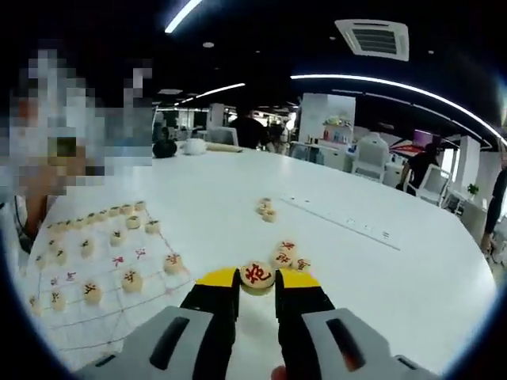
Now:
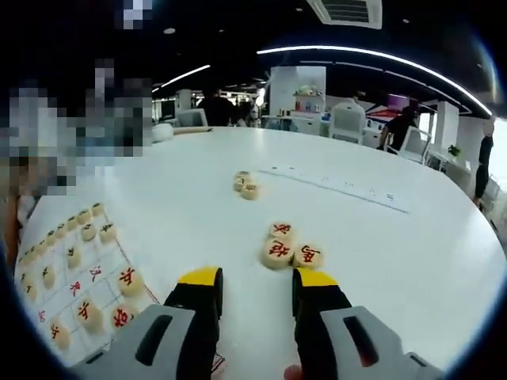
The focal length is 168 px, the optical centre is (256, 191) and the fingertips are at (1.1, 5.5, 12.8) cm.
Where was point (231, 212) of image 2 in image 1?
[252, 229]
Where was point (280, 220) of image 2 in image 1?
[288, 239]
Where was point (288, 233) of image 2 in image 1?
[291, 249]
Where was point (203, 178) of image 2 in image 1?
[231, 198]
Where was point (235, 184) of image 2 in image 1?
[258, 209]
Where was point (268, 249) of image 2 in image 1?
[275, 258]
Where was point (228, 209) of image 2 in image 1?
[250, 227]
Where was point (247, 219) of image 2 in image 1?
[264, 236]
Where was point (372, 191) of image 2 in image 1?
[370, 227]
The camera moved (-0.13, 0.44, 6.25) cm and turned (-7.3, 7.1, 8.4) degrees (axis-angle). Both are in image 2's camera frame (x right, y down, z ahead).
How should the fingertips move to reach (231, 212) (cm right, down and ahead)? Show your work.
Same point in image 1: (252, 229)
Lens distortion: small
Corrected for the turn = (252, 229) rotated by (7.3, -7.1, -8.4) degrees = (235, 209)
Disparity in x = 235 - 231 = 4 px, too small to triangulate
Depth ≈ 20.0 cm
Right of the camera = (x - centre x) * depth / focal length = (231 - 256) * 20.0 / 168 = -3.0 cm
Down from the camera = (y - centre y) * depth / focal length = (212 - 191) * 20.0 / 168 = 2.5 cm
Offset = (right, down, depth) - fingertips = (-3.0, 2.5, 20.0) - (1.1, 5.5, 12.8) = (-4.1, -3.0, 7.2) cm
Would closing now pinch that exact spot? no
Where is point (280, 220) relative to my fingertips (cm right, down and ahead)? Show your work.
Same point in image 1: (288, 239)
Lens distortion: small
Corrected for the turn = (288, 239) rotated by (7.3, -7.1, -8.4) degrees = (271, 213)
Disparity in x = 271 - 280 = -9 px, too small to triangulate
Depth ≈ 18.7 cm
Right of the camera = (x - centre x) * depth / focal length = (280 - 256) * 18.7 / 168 = 2.7 cm
Down from the camera = (y - centre y) * depth / focal length = (220 - 191) * 18.7 / 168 = 3.2 cm
Offset = (right, down, depth) - fingertips = (2.7, 3.2, 18.7) - (1.1, 5.5, 12.8) = (1.6, -2.3, 5.9) cm
Would closing now pinch that exact spot? no
